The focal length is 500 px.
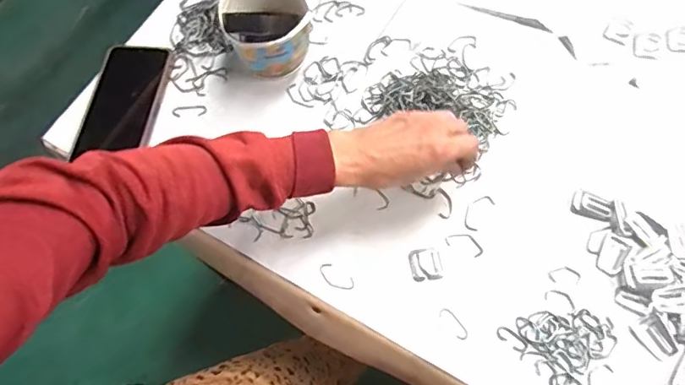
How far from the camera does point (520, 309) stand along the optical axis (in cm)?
48.0

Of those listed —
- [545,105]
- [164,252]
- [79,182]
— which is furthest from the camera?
[164,252]

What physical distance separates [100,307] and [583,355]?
0.983m

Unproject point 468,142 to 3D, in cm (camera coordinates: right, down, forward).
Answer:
(11.4, -4.5, 44.9)

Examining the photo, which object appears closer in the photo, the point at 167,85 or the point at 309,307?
the point at 309,307

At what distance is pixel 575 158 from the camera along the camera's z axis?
53.8cm

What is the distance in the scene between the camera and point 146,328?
1.182 m

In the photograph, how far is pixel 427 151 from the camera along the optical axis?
0.426 m

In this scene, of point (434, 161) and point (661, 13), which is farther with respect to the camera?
point (661, 13)

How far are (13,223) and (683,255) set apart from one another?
55.8 cm

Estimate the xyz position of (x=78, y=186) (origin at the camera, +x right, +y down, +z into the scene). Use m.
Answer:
(-0.179, -0.004, 0.339)

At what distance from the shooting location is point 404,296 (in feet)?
1.593

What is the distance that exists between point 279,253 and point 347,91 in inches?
7.88

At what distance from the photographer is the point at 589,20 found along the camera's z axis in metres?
0.598

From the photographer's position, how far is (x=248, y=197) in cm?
40.7

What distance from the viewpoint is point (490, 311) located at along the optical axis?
0.480 meters

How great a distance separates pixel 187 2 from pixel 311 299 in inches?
15.52

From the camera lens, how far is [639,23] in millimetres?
595

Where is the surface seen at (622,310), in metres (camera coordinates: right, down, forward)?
(0.268, 0.113, 0.477)

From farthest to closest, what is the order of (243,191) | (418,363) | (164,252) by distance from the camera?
(164,252) > (418,363) > (243,191)

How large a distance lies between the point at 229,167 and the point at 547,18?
1.438 ft

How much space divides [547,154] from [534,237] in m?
0.097

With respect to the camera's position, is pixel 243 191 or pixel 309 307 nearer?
pixel 243 191
